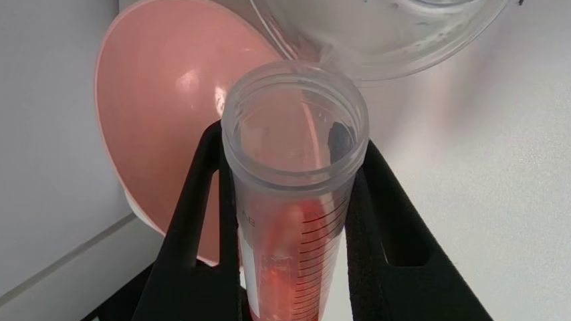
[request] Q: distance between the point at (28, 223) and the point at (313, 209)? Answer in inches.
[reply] 11.8 in
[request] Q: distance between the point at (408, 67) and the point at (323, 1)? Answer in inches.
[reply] 2.3 in
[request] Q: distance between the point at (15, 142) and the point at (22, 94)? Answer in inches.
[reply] 1.3 in
